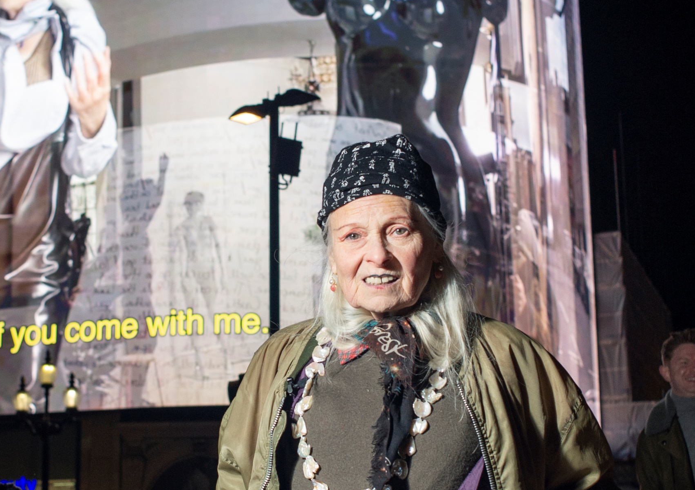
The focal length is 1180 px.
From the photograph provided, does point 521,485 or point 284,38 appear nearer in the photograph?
point 521,485

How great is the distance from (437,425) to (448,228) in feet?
1.82

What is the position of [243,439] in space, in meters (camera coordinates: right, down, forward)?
(-0.24, 0.45, 2.71)

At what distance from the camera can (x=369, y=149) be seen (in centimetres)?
280

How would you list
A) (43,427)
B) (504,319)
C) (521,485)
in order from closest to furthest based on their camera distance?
(521,485), (43,427), (504,319)

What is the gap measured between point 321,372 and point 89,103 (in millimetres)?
22704

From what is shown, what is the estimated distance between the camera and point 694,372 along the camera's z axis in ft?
19.8

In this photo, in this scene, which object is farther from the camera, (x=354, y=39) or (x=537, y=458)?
(x=354, y=39)

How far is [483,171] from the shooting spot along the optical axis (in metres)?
25.8

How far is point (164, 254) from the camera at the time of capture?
2381 centimetres

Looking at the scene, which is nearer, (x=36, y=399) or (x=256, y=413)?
(x=256, y=413)

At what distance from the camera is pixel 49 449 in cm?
2572

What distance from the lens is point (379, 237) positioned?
2.71 metres

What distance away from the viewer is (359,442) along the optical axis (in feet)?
8.43

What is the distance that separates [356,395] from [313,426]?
0.12 m

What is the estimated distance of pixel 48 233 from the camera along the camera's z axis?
2383 cm

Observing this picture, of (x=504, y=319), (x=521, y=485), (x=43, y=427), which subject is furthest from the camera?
(x=504, y=319)

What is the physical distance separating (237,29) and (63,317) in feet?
23.8

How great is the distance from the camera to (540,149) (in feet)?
90.0

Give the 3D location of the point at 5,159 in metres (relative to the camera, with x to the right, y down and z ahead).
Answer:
(-7.10, -1.79, 24.14)

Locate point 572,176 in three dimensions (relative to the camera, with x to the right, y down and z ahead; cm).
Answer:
(538, -163, 2916)

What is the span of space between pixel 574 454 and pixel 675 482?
3.57 meters

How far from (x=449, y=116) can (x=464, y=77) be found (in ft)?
3.21
